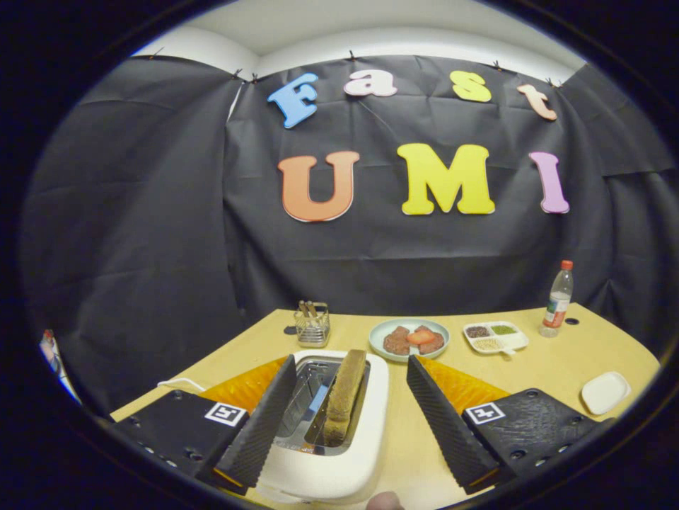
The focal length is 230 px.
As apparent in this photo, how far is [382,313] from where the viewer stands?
82.2 centimetres

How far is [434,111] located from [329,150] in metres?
0.486

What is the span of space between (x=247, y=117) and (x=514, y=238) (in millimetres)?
1289

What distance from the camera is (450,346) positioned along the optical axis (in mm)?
475

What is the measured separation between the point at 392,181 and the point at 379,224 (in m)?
0.191

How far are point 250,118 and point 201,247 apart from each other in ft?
2.282

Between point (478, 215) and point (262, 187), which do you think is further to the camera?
point (262, 187)

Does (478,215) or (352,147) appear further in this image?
(352,147)

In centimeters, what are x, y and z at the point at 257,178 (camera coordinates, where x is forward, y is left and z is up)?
(83.7, 34.0, 35.3)

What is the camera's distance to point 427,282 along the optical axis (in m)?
0.771

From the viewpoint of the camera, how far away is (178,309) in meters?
0.640

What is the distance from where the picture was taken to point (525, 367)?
301mm

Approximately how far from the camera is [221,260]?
2.771ft

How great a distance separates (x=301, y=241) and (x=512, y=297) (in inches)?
34.38

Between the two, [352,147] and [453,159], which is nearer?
[453,159]

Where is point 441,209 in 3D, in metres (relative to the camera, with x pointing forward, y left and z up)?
(0.742, -0.362, 0.190)

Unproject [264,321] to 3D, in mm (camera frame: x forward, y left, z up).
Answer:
(709, 258, -255)

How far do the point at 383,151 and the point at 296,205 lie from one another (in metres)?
0.405

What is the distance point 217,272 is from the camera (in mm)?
821

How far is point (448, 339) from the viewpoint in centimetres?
46.0

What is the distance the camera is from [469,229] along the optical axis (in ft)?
2.360
